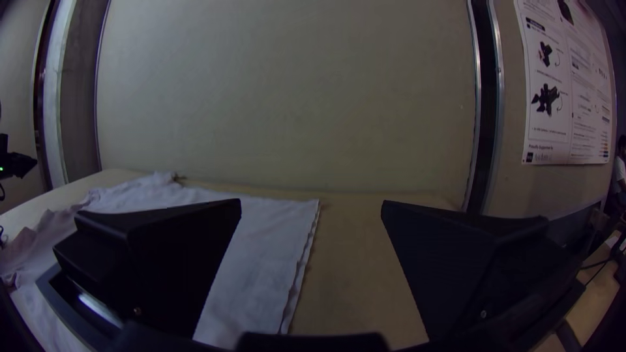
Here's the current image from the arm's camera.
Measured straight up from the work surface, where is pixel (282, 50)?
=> 36.4 cm
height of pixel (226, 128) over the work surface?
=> 15.5 cm
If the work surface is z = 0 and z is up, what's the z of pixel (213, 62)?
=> 34.9 cm
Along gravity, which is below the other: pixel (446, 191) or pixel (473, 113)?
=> pixel (446, 191)
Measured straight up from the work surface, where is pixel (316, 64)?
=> 32.0 cm
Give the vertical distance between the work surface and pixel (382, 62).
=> 33.2 cm
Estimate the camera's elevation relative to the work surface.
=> 21.4 cm
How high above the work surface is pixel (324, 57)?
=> 34.0 cm
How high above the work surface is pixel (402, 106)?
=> 22.2 cm
